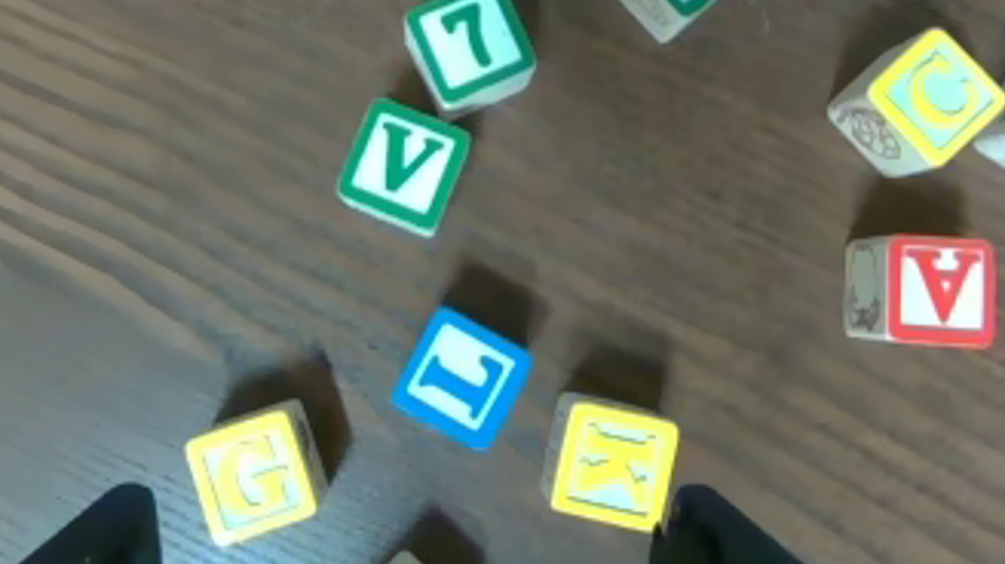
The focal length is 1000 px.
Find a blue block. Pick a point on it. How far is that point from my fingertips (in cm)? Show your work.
Where the fingertips would meet: at (389, 543), depth ≈ 9.5 cm
Blue block: at (464, 375), depth ≈ 27.2 cm
Forward = object depth - fingertip depth = 27.2 - 9.5 = 17.7 cm
Right of the fingertips ≈ 1.9 cm
Down from the fingertips ≈ 1.6 cm
Total distance = √(forward² + right² + down²) = √(17.7² + 1.9² + 1.6²) = 17.9 cm
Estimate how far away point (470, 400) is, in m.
0.272
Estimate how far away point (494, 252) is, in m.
0.306
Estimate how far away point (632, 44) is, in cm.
31.2
